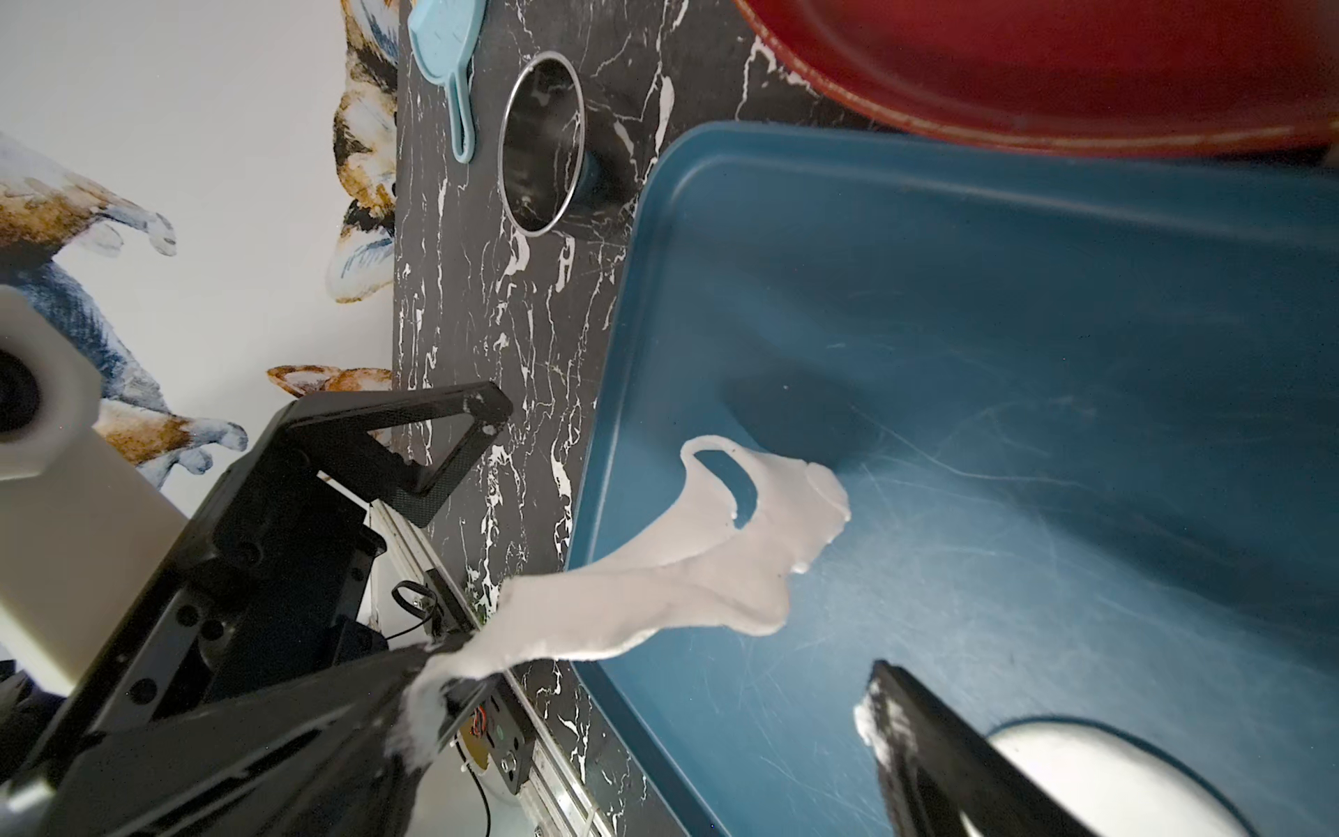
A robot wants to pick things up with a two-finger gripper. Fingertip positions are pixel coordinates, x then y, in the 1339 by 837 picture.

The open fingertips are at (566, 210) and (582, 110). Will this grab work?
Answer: No

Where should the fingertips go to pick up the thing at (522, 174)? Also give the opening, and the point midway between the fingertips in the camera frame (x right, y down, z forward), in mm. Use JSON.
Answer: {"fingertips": [[559, 257], [597, 54]], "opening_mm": 90, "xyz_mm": [-37, -125, 241]}

